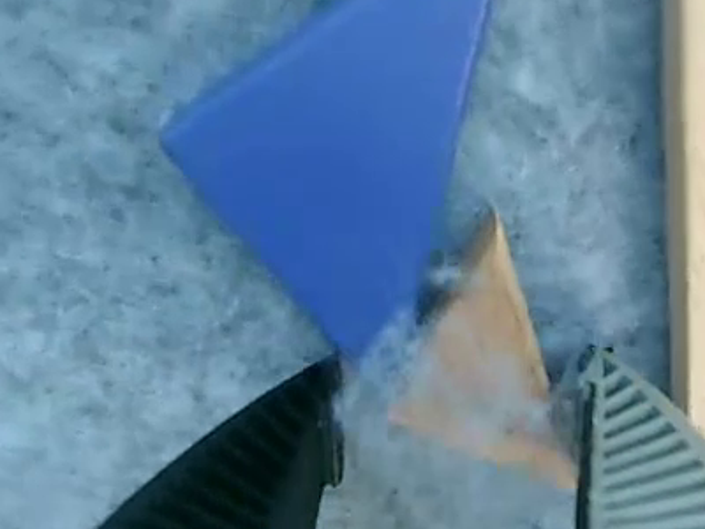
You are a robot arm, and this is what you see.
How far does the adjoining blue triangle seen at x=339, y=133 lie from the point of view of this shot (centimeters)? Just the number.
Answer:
9.3
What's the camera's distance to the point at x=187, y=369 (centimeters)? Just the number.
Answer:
12.4
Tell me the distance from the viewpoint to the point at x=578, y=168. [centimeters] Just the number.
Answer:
10.2
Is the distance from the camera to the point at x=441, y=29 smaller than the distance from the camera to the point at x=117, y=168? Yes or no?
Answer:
Yes.
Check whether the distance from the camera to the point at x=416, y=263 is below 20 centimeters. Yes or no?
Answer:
Yes.
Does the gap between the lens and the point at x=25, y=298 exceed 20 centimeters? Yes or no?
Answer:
No.
